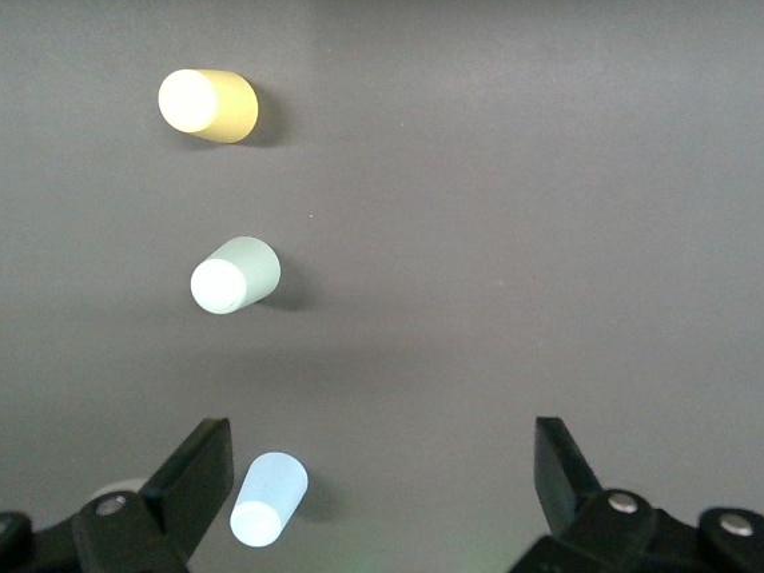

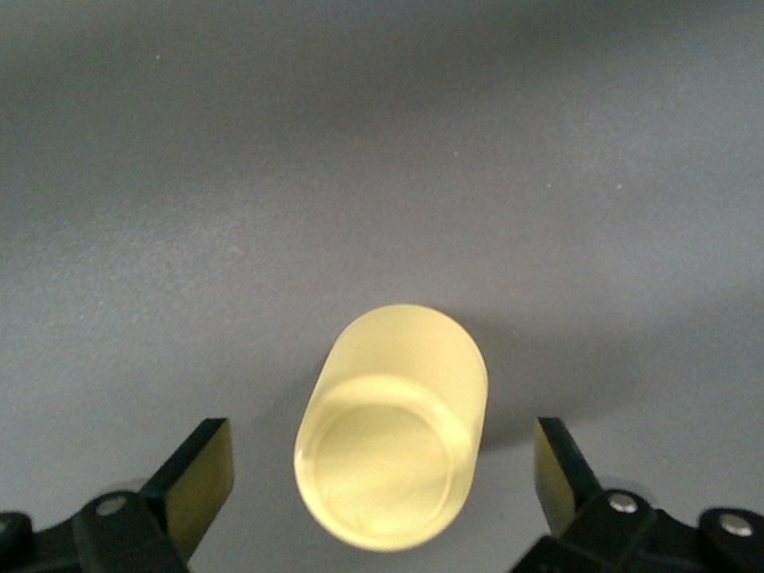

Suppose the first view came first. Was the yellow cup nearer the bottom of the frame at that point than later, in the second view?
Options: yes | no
no
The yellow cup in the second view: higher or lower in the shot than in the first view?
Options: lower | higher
lower
